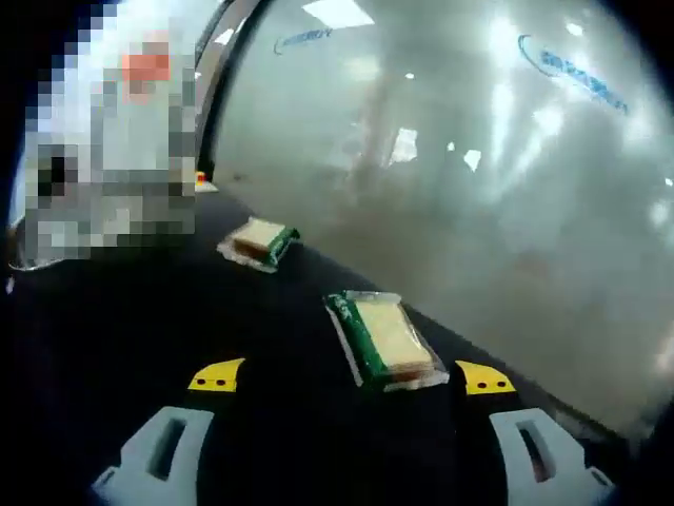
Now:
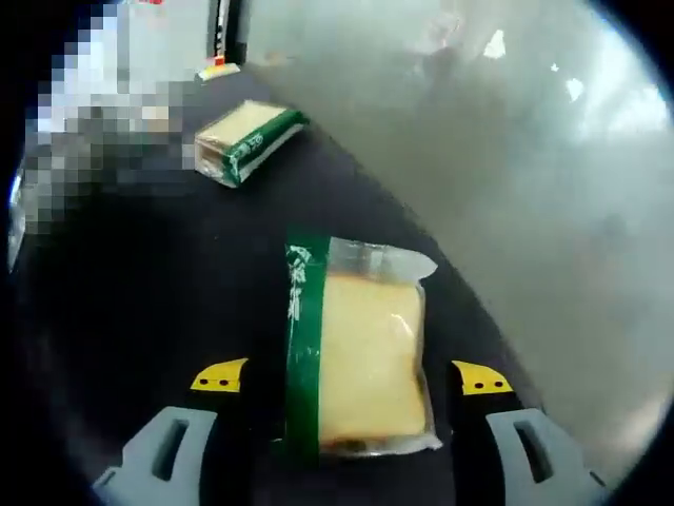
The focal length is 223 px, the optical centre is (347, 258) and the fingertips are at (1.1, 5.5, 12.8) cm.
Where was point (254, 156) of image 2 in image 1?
[279, 253]
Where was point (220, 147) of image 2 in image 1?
[257, 245]
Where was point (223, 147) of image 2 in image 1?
[260, 246]
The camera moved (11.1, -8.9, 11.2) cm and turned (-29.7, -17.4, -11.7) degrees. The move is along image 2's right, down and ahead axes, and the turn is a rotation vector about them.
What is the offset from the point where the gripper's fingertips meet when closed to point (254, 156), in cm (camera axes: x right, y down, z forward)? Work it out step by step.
Match in image 1: (279, 253)
Lens distortion: too large to triangulate
Depth ≈ 19.7 cm
Right of the camera ≈ -9.5 cm
Down from the camera ≈ -10.4 cm
Offset = (right, down, depth) − fingertips = (-9.5, -10.4, 19.7) − (1.1, 5.5, 12.8) = (-10.6, -15.9, 6.9) cm
Between the fingers? no
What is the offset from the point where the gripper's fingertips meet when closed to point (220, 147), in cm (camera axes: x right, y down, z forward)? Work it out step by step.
Match in image 1: (257, 245)
Lens distortion: too large to triangulate
Depth ≈ 17.9 cm
Right of the camera ≈ -12.9 cm
Down from the camera ≈ -11.3 cm
Offset = (right, down, depth) − fingertips = (-12.9, -11.3, 17.9) − (1.1, 5.5, 12.8) = (-14.0, -16.8, 5.1) cm
Between the fingers? no
